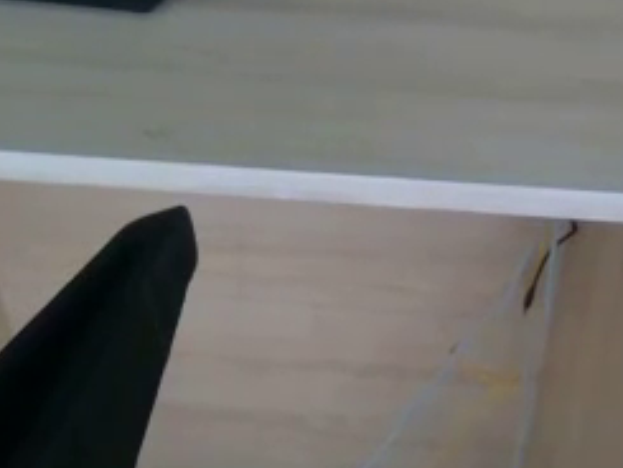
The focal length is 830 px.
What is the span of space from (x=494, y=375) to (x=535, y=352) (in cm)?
7.3

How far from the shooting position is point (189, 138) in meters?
0.475

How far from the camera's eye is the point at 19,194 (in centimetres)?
107.2

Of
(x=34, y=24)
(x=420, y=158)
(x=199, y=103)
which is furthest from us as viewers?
(x=34, y=24)

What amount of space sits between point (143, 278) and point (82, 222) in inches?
39.77

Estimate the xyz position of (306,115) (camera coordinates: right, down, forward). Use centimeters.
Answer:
(0.0, -6.7, 49.7)

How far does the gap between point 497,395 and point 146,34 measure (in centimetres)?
80.8

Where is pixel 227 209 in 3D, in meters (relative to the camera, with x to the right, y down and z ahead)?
(-0.095, -0.026, 1.063)

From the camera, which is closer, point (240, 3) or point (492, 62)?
point (492, 62)

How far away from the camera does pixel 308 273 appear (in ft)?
3.645

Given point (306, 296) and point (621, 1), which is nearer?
point (621, 1)

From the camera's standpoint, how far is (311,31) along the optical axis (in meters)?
0.598

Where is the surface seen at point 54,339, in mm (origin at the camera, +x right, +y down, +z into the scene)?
(-29, 12, 103)

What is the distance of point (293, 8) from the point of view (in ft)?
2.075

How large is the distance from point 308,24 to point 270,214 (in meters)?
0.470

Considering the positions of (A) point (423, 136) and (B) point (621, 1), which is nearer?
(A) point (423, 136)

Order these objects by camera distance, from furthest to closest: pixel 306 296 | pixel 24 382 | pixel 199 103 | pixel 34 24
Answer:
pixel 306 296 > pixel 34 24 > pixel 199 103 > pixel 24 382

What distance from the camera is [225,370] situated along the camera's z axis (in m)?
1.255

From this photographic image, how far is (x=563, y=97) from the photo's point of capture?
1.695 feet

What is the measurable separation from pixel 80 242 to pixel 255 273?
21.7 centimetres

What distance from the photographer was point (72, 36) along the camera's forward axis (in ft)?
1.932

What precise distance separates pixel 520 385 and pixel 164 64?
0.811m

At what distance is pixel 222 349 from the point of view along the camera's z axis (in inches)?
48.28
